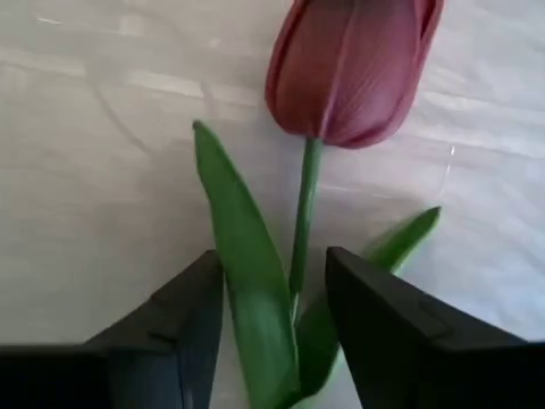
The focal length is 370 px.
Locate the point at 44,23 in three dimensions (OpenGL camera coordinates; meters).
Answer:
(-0.072, 0.058, -0.109)

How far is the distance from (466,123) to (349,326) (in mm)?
80

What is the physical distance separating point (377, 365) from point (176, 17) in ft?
0.365

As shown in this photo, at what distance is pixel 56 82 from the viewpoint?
11.1 centimetres

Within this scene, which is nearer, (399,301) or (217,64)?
(399,301)

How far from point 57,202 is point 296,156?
81mm

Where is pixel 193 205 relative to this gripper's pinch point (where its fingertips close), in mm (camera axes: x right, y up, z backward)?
(-26, 18, -10)

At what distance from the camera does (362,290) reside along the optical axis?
0.082 metres

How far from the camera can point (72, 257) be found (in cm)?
11.8

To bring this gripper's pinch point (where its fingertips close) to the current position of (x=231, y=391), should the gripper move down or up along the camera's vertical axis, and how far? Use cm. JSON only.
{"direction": "down", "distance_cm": 4.7}

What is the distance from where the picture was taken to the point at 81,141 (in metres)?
0.114

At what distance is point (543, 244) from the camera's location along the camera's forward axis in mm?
134

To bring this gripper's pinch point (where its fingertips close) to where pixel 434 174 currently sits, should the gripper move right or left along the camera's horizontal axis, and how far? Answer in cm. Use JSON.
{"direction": "right", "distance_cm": 5.4}

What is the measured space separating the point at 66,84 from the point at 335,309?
10.7 cm

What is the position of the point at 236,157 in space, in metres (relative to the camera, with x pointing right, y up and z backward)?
(-0.012, 0.015, -0.119)

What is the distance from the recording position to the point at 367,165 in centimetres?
12.5

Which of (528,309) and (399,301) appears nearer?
(399,301)

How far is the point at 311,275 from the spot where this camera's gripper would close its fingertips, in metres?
0.022

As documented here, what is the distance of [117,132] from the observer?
11.5cm

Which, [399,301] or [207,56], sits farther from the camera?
[207,56]

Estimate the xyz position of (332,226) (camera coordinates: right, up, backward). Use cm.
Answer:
(2.0, -0.7, -12.6)

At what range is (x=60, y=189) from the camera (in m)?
0.115

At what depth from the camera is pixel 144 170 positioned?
11.7 centimetres

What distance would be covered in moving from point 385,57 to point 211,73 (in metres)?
0.052
